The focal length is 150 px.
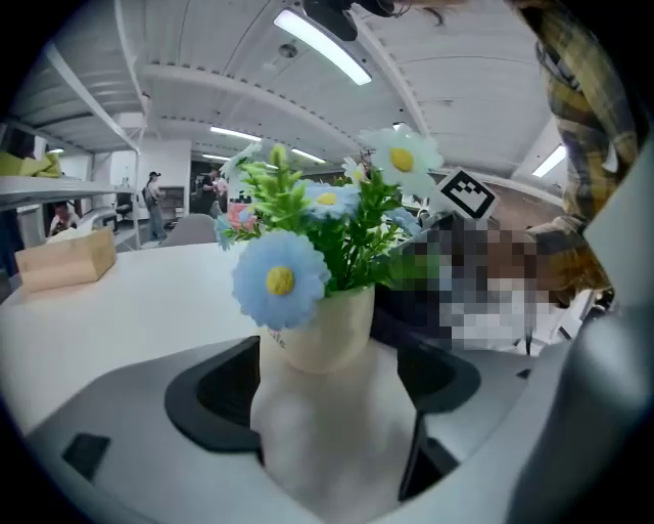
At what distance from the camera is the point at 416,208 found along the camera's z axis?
3585mm

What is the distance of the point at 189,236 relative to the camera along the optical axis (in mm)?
778

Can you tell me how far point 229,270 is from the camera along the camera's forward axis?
0.27 metres

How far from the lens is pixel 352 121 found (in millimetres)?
2603

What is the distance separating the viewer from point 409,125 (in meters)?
2.19

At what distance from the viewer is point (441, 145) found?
8.272 feet

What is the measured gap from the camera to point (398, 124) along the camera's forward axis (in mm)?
1958

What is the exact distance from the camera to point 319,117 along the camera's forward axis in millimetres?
2596

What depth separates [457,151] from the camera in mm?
2494
